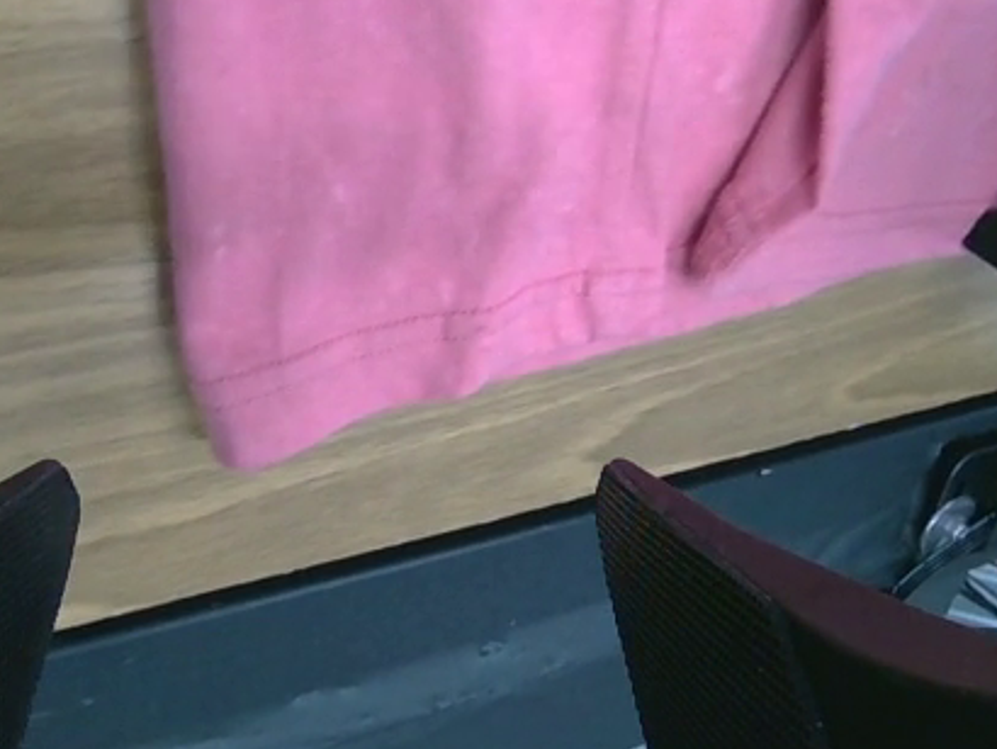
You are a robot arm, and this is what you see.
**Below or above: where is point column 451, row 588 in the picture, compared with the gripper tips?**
below

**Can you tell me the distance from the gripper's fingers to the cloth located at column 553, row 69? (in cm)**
11.3 cm

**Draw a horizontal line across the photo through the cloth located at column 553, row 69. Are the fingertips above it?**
no

